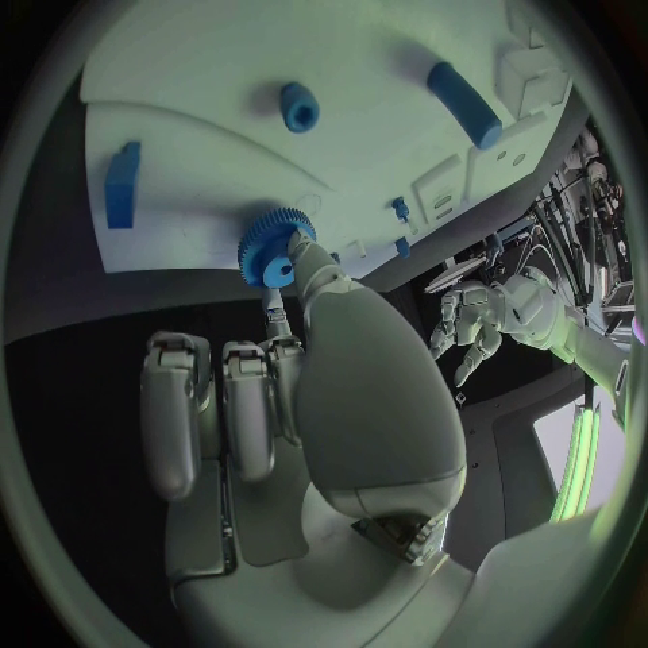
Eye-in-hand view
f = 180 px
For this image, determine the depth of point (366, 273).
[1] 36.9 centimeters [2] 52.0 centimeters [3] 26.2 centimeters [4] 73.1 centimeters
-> [1] 36.9 centimeters
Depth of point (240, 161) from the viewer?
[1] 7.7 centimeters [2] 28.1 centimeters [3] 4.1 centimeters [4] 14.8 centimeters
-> [1] 7.7 centimeters
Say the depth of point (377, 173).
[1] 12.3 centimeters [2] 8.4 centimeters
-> [1] 12.3 centimeters
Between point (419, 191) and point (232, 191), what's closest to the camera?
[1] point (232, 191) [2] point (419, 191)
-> [1] point (232, 191)
